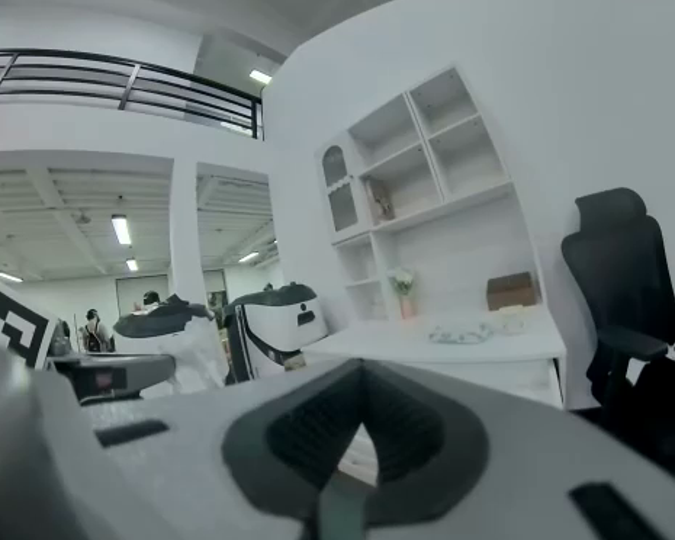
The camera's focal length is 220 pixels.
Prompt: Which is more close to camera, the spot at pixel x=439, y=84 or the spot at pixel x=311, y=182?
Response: The spot at pixel x=439, y=84

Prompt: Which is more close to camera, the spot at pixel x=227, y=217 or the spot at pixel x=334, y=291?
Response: The spot at pixel x=334, y=291

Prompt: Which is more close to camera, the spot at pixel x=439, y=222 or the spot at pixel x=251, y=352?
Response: The spot at pixel x=439, y=222

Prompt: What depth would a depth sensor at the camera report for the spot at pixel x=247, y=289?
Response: Roughly 6.12 m

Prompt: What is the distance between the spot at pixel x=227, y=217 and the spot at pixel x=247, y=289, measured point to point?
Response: Roughly 3.23 m

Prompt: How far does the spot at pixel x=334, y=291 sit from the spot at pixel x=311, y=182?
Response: Roughly 0.89 m

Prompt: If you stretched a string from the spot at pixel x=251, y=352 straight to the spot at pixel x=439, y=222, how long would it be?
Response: Roughly 1.36 m

